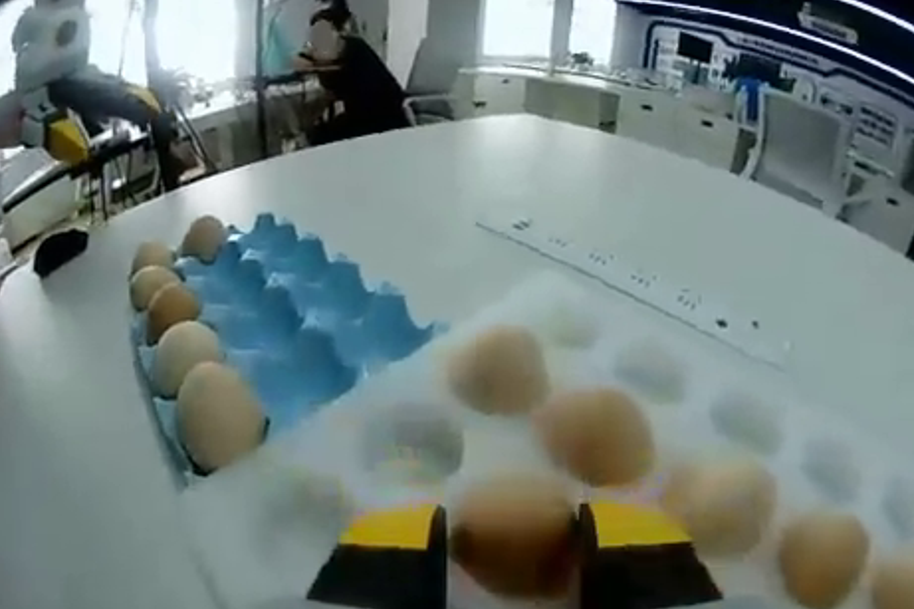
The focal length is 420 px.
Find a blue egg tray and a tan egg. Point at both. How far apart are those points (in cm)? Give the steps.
Blue egg tray: at (294, 312), depth ≈ 20.4 cm
Tan egg: at (496, 371), depth ≈ 16.5 cm
Difference in the image plane ≈ 11.4 cm
Depth difference = 20.4 - 16.5 = 3.9 cm
Straight-line distance = √(difference in the image plane² + depth difference²) = √(11.4² + 3.9²) = 12.0 cm
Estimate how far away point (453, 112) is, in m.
1.995
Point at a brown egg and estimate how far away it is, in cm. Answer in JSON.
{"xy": [597, 435], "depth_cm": 14.2}
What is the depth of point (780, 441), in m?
0.154
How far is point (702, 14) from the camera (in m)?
5.256
